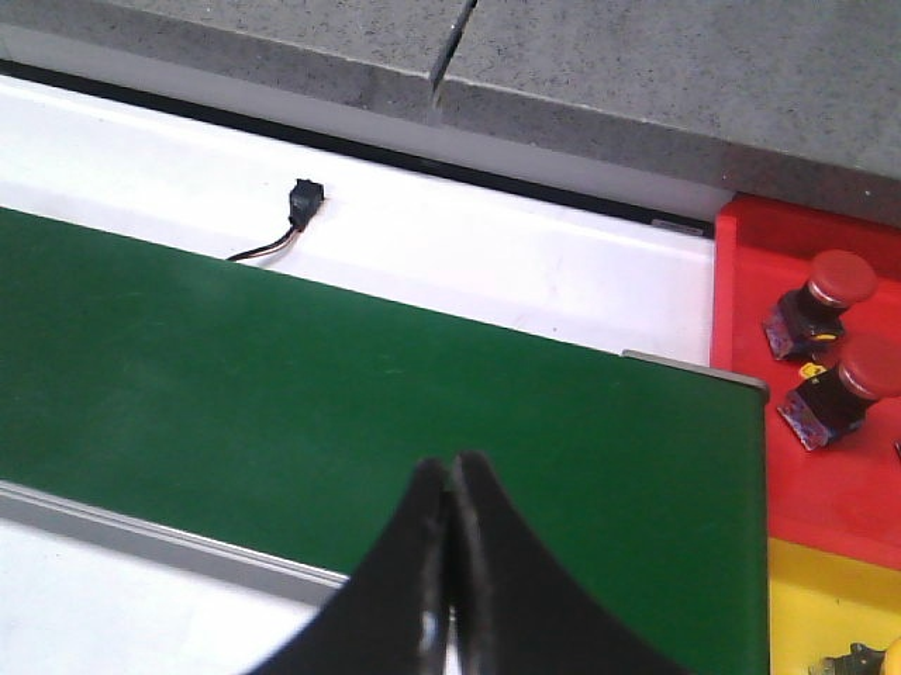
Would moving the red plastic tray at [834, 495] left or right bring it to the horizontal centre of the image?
left
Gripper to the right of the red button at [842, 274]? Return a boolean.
false
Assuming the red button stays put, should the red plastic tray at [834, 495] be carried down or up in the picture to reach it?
up
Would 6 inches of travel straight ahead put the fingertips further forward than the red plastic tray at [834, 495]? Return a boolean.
false
